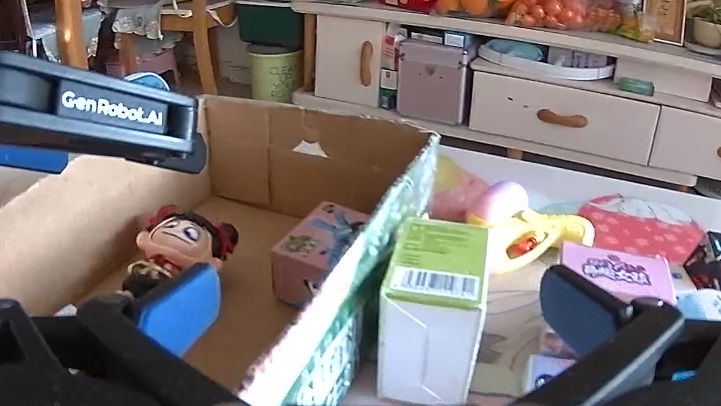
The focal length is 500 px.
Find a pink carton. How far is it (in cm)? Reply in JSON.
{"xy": [311, 252], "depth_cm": 30.6}
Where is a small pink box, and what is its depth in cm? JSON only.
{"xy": [615, 275], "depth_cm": 25.2}
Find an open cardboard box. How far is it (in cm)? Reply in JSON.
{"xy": [277, 144], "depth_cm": 39.9}
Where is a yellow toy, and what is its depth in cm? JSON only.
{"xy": [534, 232], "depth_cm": 37.4}
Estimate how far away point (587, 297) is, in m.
0.11
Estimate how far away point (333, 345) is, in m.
0.22
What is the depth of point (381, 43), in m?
1.44
